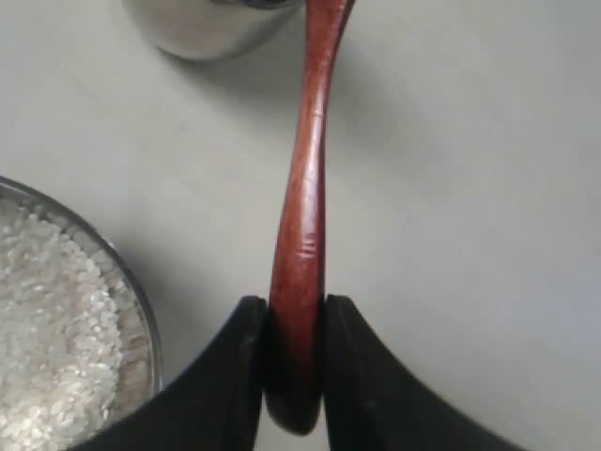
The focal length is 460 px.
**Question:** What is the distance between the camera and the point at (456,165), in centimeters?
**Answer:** roughly 30.6 cm

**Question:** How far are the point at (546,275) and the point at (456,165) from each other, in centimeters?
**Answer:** roughly 12.3 cm

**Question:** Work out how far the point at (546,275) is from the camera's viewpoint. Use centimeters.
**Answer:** roughly 35.3 cm

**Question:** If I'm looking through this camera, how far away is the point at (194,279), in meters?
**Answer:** roughly 0.222 m

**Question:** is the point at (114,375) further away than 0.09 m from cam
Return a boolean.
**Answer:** true

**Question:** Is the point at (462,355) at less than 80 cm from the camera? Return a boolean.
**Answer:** true

